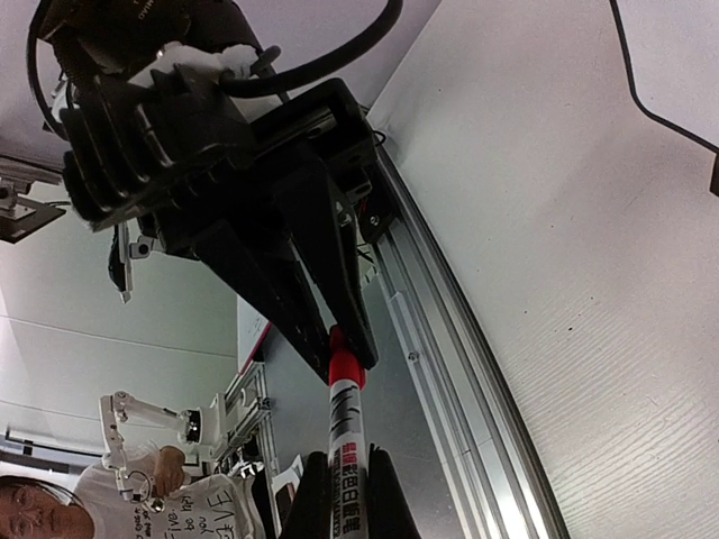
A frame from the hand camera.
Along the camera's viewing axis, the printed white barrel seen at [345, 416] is 11.0 cm out.
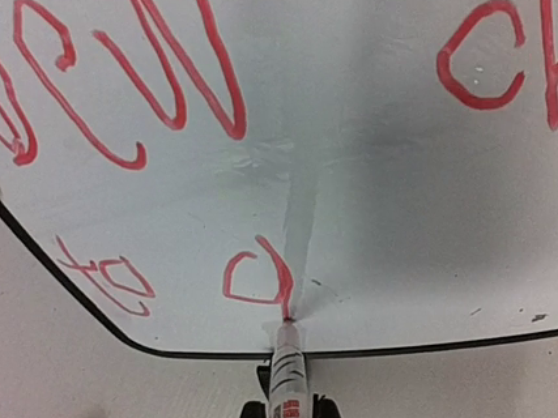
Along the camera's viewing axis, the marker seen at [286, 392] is 9.4 cm out.
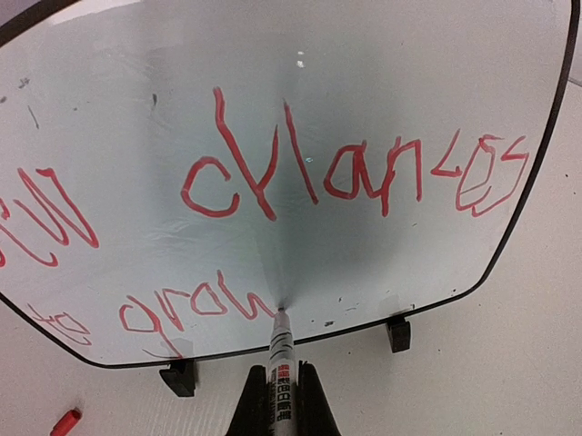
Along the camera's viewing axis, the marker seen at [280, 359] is 9.2 cm out.
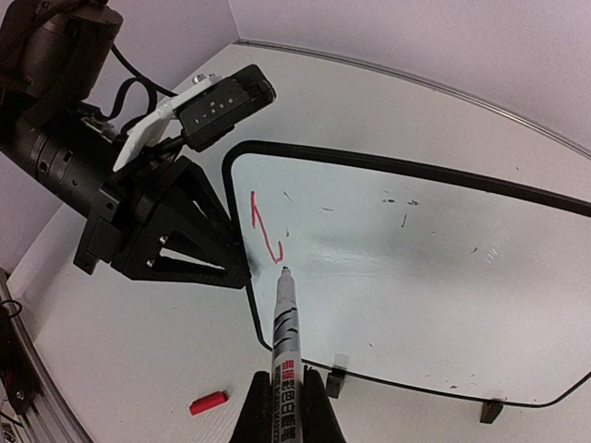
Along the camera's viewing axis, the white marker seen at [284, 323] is 11.2 cm out.
